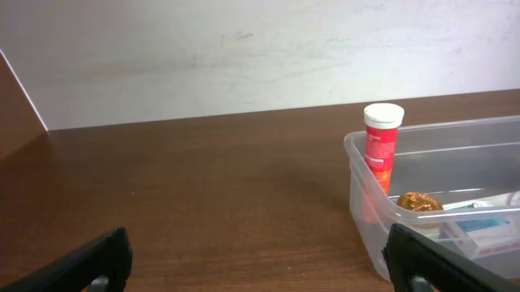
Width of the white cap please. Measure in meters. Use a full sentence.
A gripper closing on the white cap needs an opening of about 0.034 meters.
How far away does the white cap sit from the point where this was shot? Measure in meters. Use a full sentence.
In this image, the depth of the white cap is roughly 0.242 meters.
